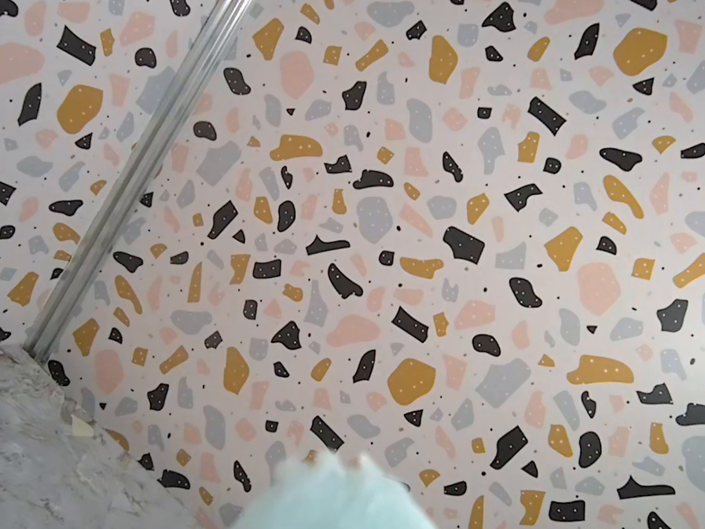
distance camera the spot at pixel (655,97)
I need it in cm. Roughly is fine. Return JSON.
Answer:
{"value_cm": 70}
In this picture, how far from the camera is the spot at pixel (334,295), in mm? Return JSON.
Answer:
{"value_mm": 741}
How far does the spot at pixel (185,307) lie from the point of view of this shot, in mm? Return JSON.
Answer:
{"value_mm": 778}
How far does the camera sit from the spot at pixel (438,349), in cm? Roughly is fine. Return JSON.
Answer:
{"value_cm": 70}
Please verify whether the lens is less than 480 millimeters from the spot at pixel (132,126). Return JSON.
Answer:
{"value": false}
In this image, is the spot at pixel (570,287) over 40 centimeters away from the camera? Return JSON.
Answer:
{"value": true}
